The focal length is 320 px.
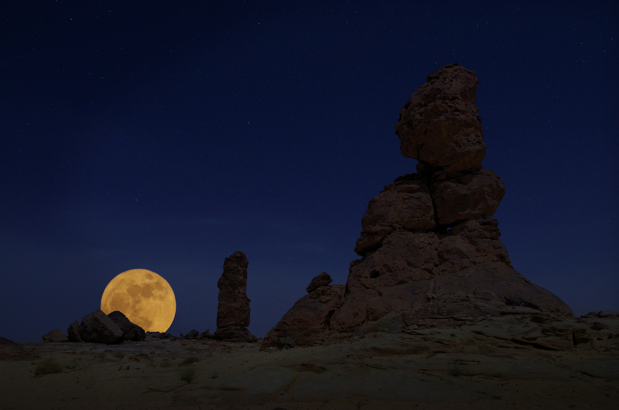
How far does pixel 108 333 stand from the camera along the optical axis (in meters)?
22.0

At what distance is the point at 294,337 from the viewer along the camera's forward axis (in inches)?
559

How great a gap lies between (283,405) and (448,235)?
41.0ft

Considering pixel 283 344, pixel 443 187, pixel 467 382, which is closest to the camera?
pixel 467 382

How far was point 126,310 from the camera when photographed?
3047 centimetres

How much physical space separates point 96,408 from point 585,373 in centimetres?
978

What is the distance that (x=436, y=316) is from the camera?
11.1 m

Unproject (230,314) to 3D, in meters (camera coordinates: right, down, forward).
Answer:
(-7.96, 11.11, 32.41)

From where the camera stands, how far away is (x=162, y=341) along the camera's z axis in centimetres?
2930

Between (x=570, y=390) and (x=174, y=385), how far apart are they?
8207mm

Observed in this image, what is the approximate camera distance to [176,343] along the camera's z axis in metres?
27.5

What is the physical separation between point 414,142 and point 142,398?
16.0 m

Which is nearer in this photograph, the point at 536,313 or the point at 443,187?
the point at 536,313

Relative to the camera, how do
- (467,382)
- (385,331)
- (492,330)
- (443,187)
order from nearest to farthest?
(467,382), (492,330), (385,331), (443,187)

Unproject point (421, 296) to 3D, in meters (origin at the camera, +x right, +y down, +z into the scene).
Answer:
(4.46, 3.62, 12.72)

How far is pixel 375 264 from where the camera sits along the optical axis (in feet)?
49.7

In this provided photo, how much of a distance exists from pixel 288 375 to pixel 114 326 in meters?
21.1

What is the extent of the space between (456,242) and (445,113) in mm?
6494

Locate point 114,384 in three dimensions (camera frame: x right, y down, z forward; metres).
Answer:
(-5.09, 4.68, 8.36)

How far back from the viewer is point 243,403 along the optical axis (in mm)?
5941

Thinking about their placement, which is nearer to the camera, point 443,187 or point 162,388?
point 162,388

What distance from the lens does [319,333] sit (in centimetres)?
1380

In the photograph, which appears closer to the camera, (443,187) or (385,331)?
(385,331)
